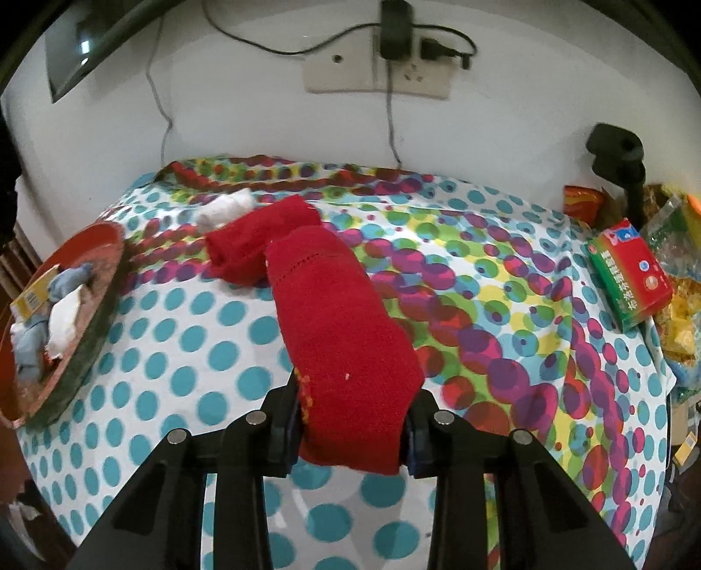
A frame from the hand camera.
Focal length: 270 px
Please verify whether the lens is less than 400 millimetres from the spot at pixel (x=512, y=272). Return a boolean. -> true
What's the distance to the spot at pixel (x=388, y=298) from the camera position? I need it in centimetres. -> That's 20.3 centimetres.
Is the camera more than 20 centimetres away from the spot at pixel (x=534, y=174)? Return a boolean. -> true
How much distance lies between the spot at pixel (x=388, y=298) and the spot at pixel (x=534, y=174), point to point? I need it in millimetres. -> roughly 279 millimetres
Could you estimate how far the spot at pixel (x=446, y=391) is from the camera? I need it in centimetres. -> Roughly 15.5 centimetres from the viewpoint.
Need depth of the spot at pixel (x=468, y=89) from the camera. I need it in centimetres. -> Roughly 21.6 centimetres from the viewpoint.
